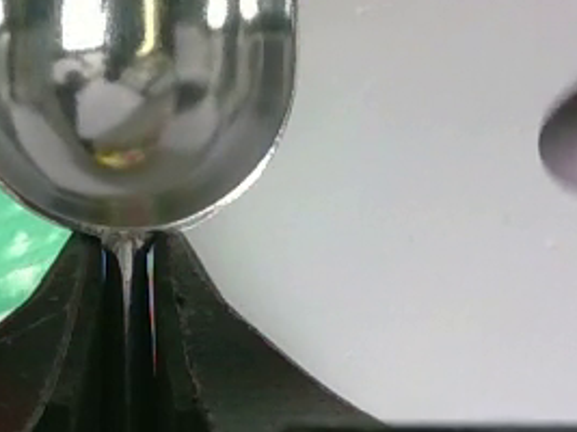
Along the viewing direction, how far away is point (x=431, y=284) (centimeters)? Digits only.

63.2

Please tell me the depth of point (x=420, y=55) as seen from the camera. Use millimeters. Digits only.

566

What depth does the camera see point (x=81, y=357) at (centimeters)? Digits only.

9.2

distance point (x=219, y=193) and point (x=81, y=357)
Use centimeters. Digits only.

3.9

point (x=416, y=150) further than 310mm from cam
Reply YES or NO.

YES

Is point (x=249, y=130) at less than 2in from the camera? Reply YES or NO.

NO

